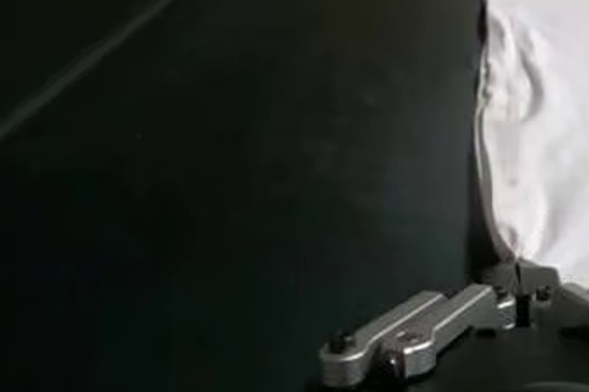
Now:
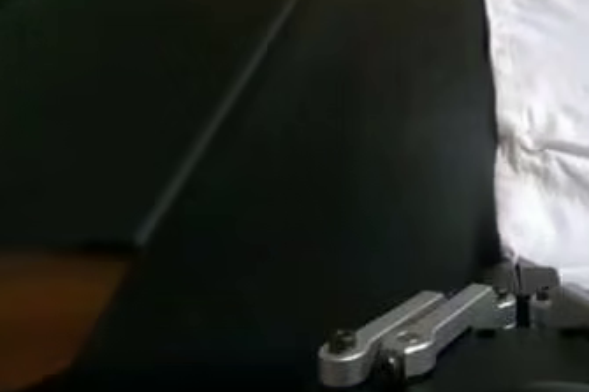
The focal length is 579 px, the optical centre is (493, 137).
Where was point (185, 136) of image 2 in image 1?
[14, 88]
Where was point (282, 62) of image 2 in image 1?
[181, 26]
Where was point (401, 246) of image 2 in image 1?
[272, 318]
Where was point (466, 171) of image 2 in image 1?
[382, 227]
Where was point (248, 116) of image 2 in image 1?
[114, 84]
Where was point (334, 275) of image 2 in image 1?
[165, 343]
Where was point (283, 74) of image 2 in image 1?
[179, 42]
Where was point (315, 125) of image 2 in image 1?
[201, 118]
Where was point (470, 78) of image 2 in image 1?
[410, 107]
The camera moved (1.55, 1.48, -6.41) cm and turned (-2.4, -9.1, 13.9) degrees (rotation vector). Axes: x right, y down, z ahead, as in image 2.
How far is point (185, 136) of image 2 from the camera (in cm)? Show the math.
Match in image 1: (14, 88)
Lens distortion: too large to triangulate
Depth by eye: about 35.3 cm
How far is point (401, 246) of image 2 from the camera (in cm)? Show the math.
Match in image 1: (272, 318)
Lens distortion: small
With the camera's turn undone = (272, 318) rotated by (2.4, 9.1, -13.9) degrees = (417, 320)
Disparity in y = 320 - 246 = 74 px
Pixels from centre = 320 - 137 = 183 px
Depth = (focal length * move down - pixels from centre * move ahead) / disparity = (579 * 1.48 - 183 * (-6.41)) / 74 = (856.92 - (-1173.03)) / 74 = 2029.95 / 74 = 27.4 cm
